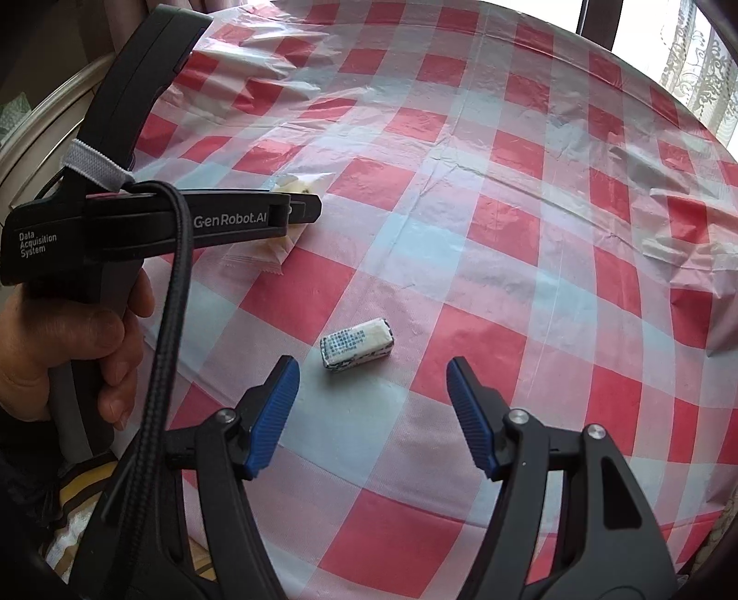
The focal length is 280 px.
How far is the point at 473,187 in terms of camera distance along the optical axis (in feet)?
0.705

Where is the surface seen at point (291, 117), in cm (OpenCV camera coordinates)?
(-9.7, -20.1, 28.6)

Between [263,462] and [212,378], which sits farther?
[212,378]

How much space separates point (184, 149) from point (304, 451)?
0.360 meters

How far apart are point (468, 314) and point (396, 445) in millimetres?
83

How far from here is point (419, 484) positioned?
0.112 metres

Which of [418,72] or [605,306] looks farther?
[418,72]

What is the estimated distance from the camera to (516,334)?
0.151 m

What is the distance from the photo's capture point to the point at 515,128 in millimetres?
246

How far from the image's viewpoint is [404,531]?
9.9cm

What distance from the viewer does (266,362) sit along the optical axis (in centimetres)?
14.4

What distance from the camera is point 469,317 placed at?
157 mm

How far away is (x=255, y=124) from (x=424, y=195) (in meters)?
0.235

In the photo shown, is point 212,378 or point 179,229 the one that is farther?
point 212,378

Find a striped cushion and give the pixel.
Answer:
(79, 517)

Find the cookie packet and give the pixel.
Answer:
[277, 245]

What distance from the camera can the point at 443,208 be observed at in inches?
7.95

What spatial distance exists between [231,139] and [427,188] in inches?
9.21

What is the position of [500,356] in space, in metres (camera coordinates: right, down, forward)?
(0.071, 0.039, 0.145)
